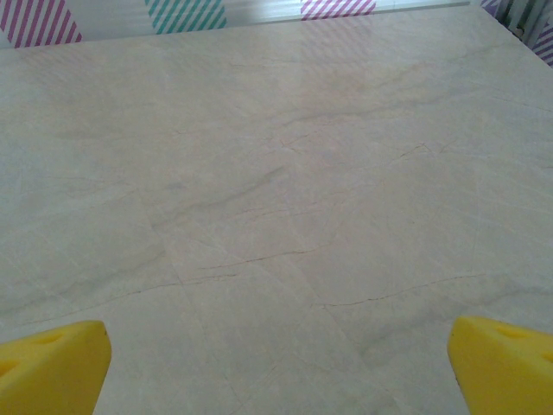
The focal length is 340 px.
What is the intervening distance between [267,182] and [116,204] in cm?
10.2

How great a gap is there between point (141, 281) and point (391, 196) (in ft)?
0.515

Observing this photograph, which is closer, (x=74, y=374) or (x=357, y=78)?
(x=74, y=374)

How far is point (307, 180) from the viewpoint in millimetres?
228

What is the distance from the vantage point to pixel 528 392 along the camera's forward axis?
0.064 m

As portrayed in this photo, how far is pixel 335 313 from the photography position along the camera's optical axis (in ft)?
0.549

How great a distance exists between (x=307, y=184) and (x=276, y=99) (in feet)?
0.342

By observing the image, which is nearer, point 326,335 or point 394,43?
point 326,335

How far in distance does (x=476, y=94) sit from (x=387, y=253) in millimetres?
182

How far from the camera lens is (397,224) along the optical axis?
19.9 centimetres

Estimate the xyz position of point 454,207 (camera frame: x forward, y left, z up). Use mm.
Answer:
(204, -110, 1)

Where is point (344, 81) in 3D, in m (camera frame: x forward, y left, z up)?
(0.304, -0.065, 0.114)

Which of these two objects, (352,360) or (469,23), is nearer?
(352,360)

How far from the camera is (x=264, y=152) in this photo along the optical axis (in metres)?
0.249

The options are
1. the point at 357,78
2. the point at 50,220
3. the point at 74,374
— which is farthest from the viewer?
the point at 357,78

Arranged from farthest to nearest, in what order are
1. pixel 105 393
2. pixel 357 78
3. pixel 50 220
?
pixel 357 78 → pixel 50 220 → pixel 105 393

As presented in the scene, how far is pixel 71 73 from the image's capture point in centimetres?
35.0

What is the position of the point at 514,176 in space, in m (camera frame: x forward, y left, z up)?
(0.217, -0.156, 0.021)

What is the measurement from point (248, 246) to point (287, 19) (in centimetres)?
32.5

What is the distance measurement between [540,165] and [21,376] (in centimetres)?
28.1

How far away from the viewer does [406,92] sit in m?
0.287

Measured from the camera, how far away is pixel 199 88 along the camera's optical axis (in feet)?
1.027

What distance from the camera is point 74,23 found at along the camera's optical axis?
1.290 ft
